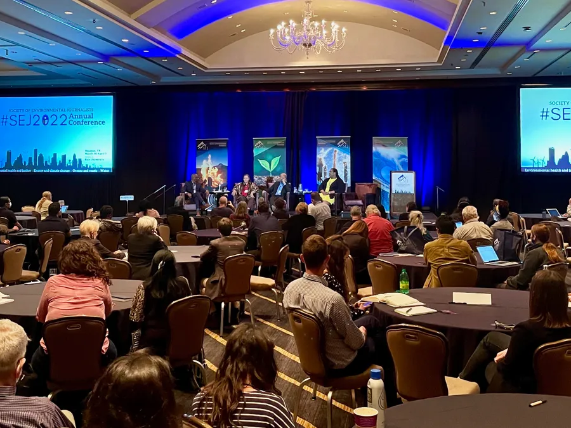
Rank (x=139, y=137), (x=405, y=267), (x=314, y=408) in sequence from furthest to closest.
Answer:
1. (x=139, y=137)
2. (x=405, y=267)
3. (x=314, y=408)

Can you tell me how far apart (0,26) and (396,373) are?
10.1 metres

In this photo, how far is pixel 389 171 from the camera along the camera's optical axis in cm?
1688

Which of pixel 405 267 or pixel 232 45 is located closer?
pixel 405 267

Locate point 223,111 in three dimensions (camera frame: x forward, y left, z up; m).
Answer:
(18.08, 1.89, 3.13)

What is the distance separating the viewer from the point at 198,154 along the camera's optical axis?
17.8 m

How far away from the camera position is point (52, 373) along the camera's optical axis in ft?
11.8

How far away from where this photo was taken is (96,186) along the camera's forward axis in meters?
17.9

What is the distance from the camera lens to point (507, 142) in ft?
53.4

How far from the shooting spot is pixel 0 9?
9.68 meters

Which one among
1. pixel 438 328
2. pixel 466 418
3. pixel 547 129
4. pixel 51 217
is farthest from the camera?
pixel 547 129

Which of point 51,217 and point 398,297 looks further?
point 51,217

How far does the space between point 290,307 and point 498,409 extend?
1627 millimetres

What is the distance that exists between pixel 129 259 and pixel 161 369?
4696 millimetres

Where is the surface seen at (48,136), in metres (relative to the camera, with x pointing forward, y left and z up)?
(17.39, 6.91, 2.26)

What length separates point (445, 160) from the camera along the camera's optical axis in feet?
55.4

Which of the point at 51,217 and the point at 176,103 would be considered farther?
the point at 176,103

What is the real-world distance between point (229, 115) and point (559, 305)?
51.8 ft

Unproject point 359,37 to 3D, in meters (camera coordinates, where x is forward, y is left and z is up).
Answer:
(15.15, -1.91, 4.55)

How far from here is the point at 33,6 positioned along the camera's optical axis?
9.44 metres

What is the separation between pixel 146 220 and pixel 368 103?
40.4 ft

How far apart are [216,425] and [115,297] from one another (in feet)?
9.43

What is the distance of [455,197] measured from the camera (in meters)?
16.7
